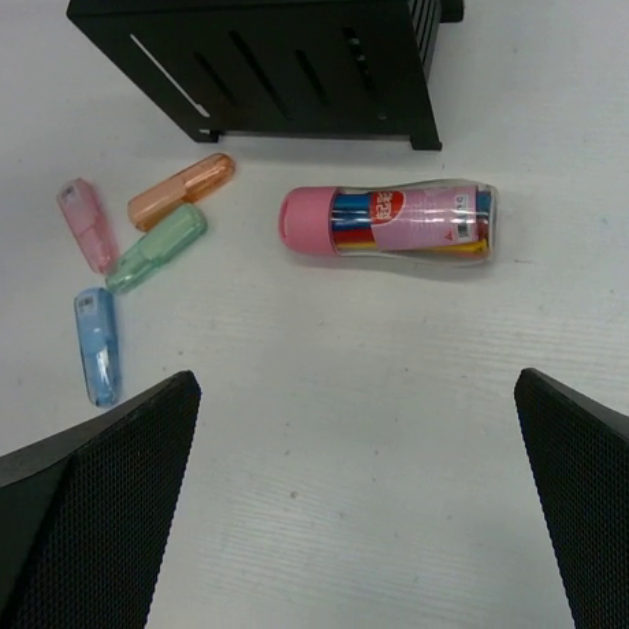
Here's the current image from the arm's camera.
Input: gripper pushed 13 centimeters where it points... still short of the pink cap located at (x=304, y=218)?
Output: yes
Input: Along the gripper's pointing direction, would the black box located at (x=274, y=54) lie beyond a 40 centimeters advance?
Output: no
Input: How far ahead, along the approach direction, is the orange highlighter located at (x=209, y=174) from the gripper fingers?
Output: 23.5 centimeters
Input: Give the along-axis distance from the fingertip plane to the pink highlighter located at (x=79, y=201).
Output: 23.7 centimeters
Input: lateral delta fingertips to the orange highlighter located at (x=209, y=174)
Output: 10.7 centimeters to the left
